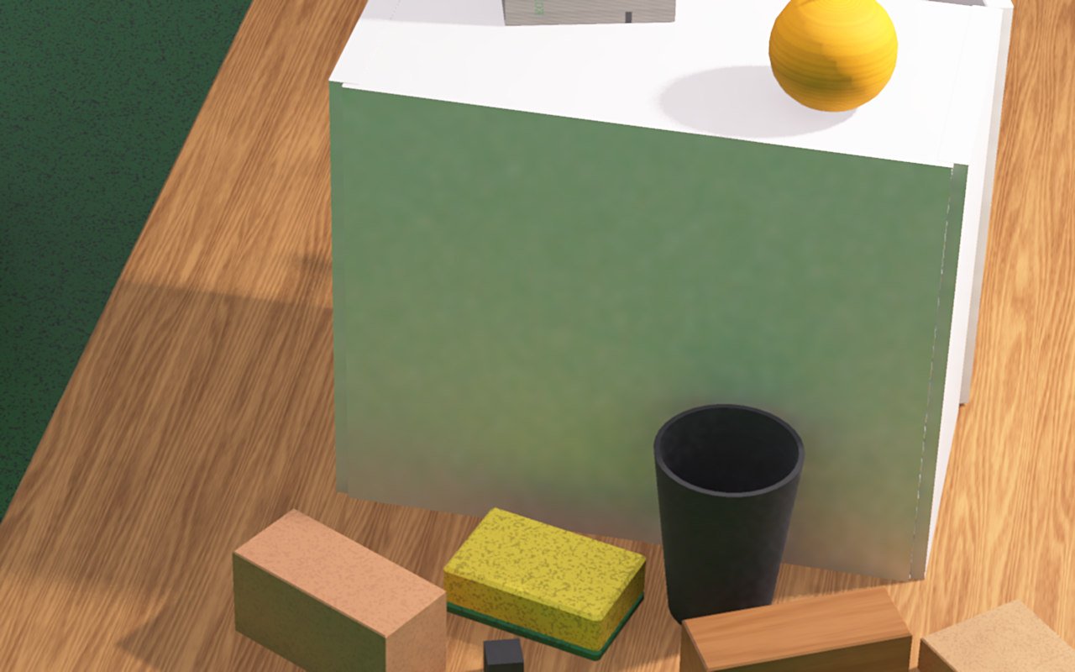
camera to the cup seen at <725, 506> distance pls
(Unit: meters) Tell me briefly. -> Approximately 1.8 m.
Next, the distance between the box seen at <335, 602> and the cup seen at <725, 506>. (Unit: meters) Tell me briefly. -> approx 0.2 m
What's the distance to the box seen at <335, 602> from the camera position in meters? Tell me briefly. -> Roughly 1.8 m.
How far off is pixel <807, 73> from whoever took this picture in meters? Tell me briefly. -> Estimated at 1.7 m.
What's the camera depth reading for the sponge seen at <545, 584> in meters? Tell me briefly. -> I'd estimate 1.8 m.
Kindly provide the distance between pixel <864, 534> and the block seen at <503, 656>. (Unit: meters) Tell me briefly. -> About 0.2 m, straight-line.
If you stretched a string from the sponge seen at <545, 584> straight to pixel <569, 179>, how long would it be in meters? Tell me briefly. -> Around 0.2 m.
